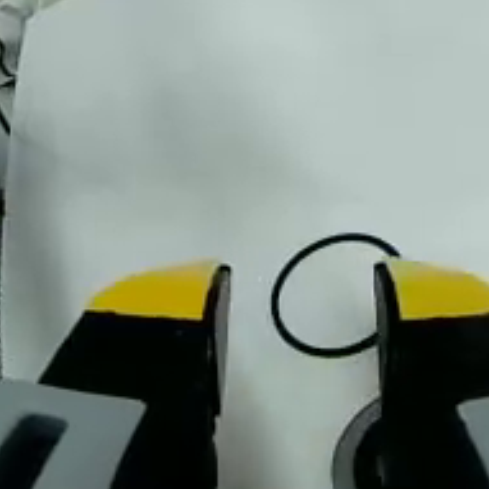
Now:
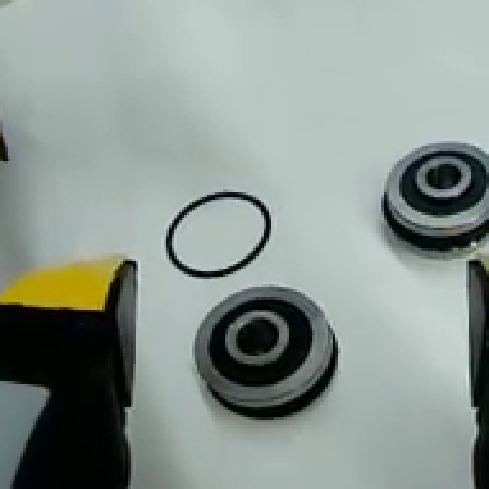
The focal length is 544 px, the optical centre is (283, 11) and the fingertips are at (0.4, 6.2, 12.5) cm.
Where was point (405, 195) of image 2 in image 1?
out of view
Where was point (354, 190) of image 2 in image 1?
[488, 210]
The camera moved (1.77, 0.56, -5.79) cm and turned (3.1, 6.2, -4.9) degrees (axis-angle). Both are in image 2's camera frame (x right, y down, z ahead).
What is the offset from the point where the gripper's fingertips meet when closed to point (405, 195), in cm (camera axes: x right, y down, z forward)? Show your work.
In image 1: out of view, so can't triangulate
Estimated depth ≈ 17.7 cm
Right of the camera ≈ 4.2 cm
Down from the camera ≈ 6.4 cm
Offset = (right, down, depth) - fingertips = (4.2, 6.4, 17.7) - (0.4, 6.2, 12.5) = (3.8, 0.2, 5.2) cm
Is that point where the fingertips would close? no
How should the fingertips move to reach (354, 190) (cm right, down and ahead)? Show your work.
In image 1: (488, 210)
Lens distortion: too large to triangulate
Estimated depth ≈ 20.6 cm
Right of the camera ≈ 2.8 cm
Down from the camera ≈ 7.1 cm
Offset = (right, down, depth) - fingertips = (2.8, 7.1, 20.6) - (0.4, 6.2, 12.5) = (2.4, 0.9, 8.1) cm
Is that point where the fingertips would close? no
